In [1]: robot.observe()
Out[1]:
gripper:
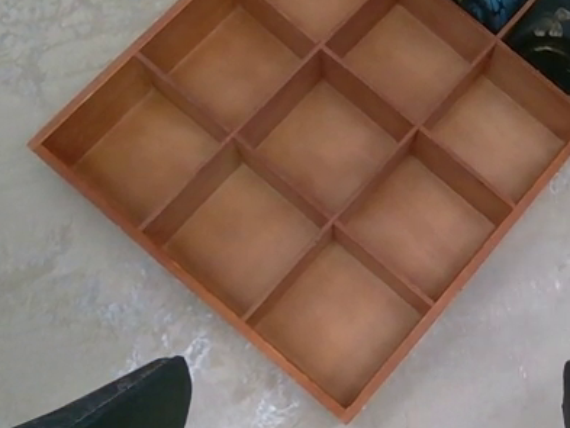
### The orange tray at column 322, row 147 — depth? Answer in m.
Roughly 0.450 m.

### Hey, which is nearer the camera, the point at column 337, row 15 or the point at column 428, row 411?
The point at column 428, row 411.

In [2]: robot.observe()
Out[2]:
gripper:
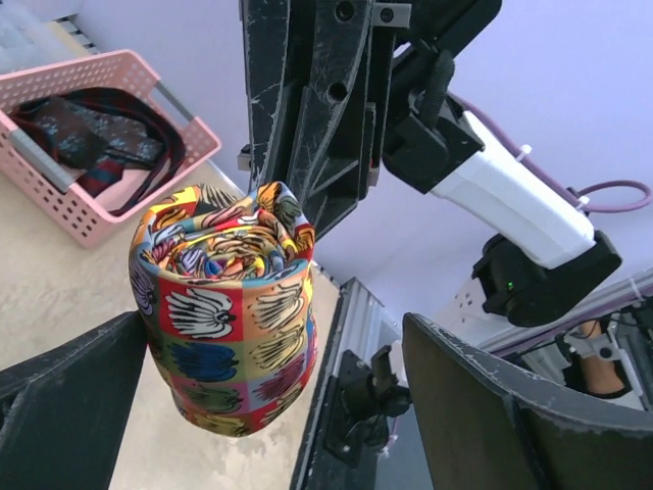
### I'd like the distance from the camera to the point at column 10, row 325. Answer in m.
Roughly 0.423 m.

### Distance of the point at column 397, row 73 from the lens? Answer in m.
Roughly 0.293 m.

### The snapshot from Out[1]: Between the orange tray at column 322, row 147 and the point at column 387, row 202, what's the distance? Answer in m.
Roughly 0.060 m.

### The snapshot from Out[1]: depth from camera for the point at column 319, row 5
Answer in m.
Roughly 0.481 m.

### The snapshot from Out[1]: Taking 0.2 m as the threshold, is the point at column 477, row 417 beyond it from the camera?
Yes.

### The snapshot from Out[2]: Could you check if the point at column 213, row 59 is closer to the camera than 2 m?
Yes.

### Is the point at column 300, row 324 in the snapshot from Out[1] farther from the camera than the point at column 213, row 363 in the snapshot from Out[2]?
Yes.

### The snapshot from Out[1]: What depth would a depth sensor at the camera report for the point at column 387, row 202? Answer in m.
Roughly 0.438 m.

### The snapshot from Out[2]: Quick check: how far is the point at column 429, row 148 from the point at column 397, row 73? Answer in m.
Roughly 0.056 m.

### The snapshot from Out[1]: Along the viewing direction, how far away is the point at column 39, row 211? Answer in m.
Roughly 0.462 m.

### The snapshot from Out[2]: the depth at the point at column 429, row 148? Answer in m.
Roughly 0.314 m.

